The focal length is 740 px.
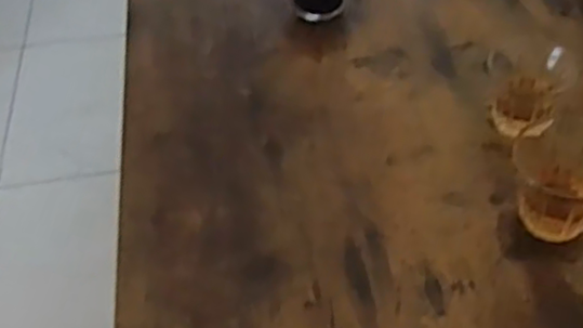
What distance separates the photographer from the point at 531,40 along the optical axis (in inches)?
26.88

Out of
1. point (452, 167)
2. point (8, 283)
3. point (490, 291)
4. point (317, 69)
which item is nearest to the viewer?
point (490, 291)

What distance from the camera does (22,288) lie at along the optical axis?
1.881 m

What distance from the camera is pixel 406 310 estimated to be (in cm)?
51.2

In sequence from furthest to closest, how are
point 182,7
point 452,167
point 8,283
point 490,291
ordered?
point 8,283
point 182,7
point 452,167
point 490,291

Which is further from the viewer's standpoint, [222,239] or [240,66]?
[240,66]

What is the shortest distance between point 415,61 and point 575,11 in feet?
0.580

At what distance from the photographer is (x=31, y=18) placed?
100.00 inches

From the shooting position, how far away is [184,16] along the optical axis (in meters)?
0.743

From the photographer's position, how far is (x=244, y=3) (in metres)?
0.762

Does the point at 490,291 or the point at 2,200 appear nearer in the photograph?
the point at 490,291

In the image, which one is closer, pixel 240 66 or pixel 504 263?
pixel 504 263

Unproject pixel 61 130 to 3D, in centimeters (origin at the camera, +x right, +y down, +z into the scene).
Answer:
(-70.9, -10.5, 230.6)

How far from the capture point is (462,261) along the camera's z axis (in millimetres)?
534

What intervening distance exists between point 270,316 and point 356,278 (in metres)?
0.066

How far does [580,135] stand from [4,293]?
165.4cm

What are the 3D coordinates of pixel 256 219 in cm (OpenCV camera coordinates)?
(-2.6, 4.2, 57.5)

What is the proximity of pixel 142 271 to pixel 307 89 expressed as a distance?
0.227 meters

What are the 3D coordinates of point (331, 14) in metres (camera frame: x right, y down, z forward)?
(0.040, -0.149, 0.729)

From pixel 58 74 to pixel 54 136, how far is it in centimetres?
22.0

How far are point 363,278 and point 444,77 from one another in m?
0.227

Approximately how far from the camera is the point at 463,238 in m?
0.547

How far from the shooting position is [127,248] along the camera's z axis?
0.561 m
